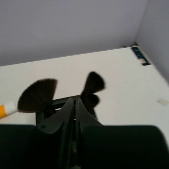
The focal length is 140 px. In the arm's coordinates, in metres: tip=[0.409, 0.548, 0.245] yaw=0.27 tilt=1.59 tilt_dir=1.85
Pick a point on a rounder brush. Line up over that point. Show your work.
Rounder brush: at (94, 84)
Where the gripper would land: (77, 156)
Error right in the image ~ 0.029 m
Error up in the image ~ 0.067 m
Image right, in the arm's axes = (cos(yaw), sin(yaw)) = (cos(0.27), sin(0.27)) = (0.964, 0.267)
Image up, in the arm's axes = (-sin(yaw), cos(yaw)) = (-0.267, 0.964)
Move = error right * image right + error up * image up = 0.029 * (0.964, 0.267) + 0.067 * (-0.267, 0.964) = (0.010, 0.072) m
Target = tip + move = (0.409, 0.548) + (0.010, 0.072) = (0.419, 0.620) m
Length of the move = sqrt(0.010**2 + 0.072**2) = 0.073 m
Lined up to begin with (within 0.02 m)? 0.073 >= 0.02, so no
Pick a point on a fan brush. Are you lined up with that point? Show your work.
Fan brush: at (37, 95)
Where the gripper would land: (77, 156)
Error right in the image ~ -0.067 m
Error up in the image ~ 0.055 m
Image right, in the arm's axes = (cos(yaw), sin(yaw)) = (cos(0.27), sin(0.27)) = (0.964, 0.267)
Image up, in the arm's axes = (-sin(yaw), cos(yaw)) = (-0.267, 0.964)
Move = error right * image right + error up * image up = -0.067 * (0.964, 0.267) + 0.055 * (-0.267, 0.964) = (-0.079, 0.035) m
Target = tip + move = (0.409, 0.548) + (-0.079, 0.035) = (0.330, 0.583) m
Length of the move = sqrt((-0.079)**2 + 0.035**2) = 0.086 m
Lined up (within 0.02 m)? 0.086 >= 0.02, so no
